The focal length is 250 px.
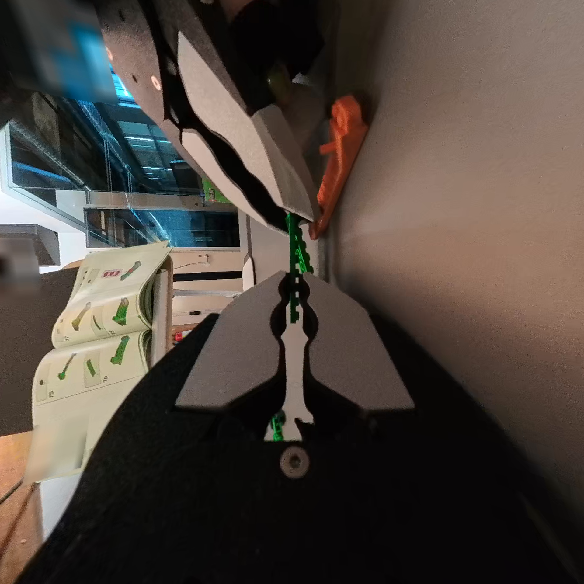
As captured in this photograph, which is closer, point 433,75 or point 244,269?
point 433,75

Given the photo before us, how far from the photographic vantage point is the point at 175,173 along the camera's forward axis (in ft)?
15.098

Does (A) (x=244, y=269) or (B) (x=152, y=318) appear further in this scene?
(A) (x=244, y=269)

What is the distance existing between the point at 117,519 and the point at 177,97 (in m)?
0.175

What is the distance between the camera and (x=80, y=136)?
13.217 ft

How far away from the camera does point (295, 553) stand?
0.039m

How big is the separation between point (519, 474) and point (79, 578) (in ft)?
0.288

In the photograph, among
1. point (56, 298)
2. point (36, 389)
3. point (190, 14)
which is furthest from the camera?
point (56, 298)

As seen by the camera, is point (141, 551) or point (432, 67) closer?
point (141, 551)

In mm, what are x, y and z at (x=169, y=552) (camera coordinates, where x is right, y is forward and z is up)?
(-19, 39, -41)

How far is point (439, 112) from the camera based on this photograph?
0.235 feet

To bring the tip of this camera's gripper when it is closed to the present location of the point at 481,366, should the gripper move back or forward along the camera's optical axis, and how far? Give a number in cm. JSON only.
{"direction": "back", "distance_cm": 8.0}

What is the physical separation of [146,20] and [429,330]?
0.523ft

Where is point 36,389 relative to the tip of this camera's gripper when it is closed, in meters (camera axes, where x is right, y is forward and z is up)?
(-0.383, 0.223, -0.155)

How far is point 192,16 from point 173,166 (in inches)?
220.24

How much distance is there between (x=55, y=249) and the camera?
10.133 feet

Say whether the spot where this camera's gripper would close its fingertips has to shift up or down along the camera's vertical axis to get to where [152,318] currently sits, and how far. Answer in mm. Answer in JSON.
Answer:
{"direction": "down", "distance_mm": 55}

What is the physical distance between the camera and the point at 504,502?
0.156 ft

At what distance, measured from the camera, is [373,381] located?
70 mm

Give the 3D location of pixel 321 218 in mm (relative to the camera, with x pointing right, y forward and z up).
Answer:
(17, 140, 42)

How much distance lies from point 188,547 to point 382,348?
0.066 metres

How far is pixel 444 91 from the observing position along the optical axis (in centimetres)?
7.0

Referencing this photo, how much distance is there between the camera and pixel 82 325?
1.320ft

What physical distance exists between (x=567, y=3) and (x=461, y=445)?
9.0 centimetres

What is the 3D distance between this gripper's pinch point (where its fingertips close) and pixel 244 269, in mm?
394

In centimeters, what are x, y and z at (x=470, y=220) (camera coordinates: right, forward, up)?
(4.7, 6.5, 1.9)

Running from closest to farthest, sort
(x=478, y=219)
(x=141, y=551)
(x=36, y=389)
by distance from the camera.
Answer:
(x=141, y=551), (x=478, y=219), (x=36, y=389)
